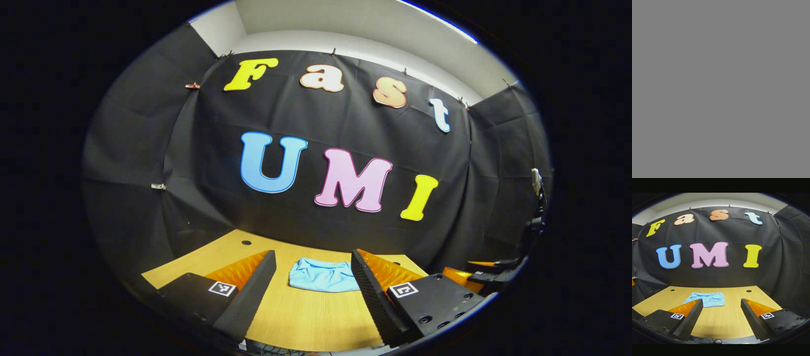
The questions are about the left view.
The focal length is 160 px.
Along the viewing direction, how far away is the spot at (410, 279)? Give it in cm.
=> About 8cm.
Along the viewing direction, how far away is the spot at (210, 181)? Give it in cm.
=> About 76cm.
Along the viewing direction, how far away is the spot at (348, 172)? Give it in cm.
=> About 77cm.
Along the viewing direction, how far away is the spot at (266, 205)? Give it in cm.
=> About 80cm.
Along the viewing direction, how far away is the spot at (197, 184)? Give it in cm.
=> About 73cm.
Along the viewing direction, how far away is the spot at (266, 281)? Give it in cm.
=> About 10cm.
